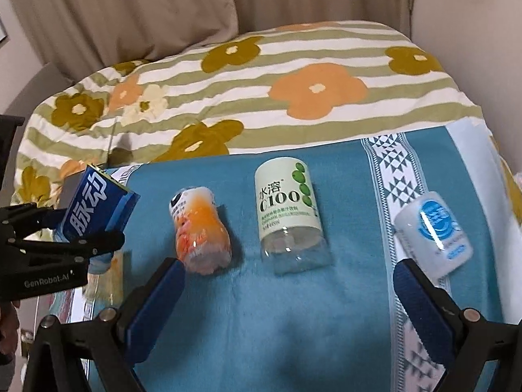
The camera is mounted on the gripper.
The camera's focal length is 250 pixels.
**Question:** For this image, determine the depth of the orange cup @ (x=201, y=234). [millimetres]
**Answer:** Somewhere near 230 mm.

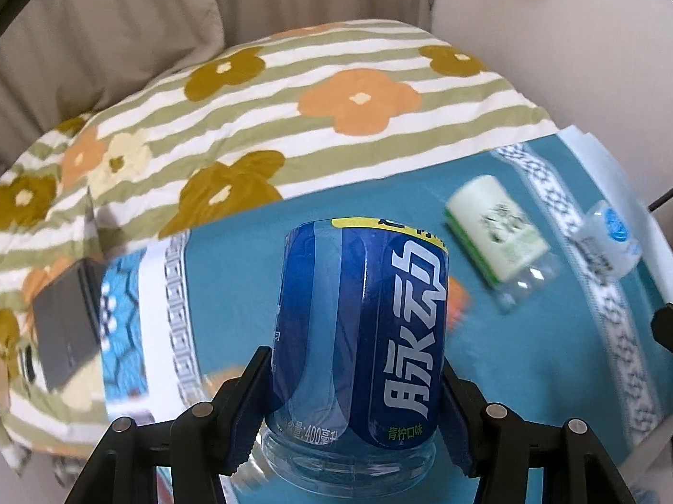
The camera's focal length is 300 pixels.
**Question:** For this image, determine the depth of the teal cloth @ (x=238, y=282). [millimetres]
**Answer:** Somewhere near 257 mm.

